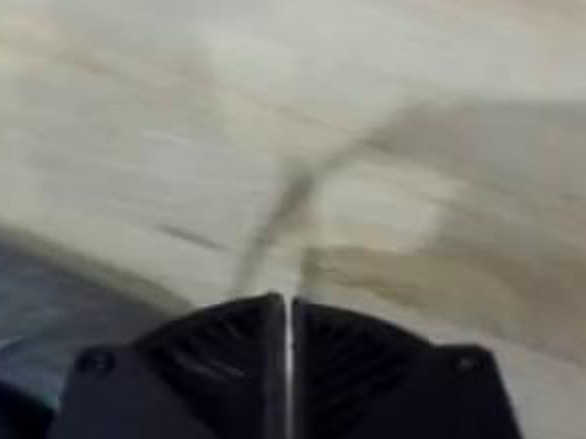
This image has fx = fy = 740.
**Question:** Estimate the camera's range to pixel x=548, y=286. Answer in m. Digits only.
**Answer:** 0.305

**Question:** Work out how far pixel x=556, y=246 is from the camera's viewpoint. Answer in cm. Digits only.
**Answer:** 30.5

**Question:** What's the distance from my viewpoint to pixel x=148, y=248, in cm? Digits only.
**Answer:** 32.8

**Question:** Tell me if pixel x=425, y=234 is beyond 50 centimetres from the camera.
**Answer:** No.

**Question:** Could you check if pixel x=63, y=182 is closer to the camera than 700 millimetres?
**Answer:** Yes.

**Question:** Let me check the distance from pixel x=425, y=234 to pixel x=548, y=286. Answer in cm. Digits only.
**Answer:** 5.4

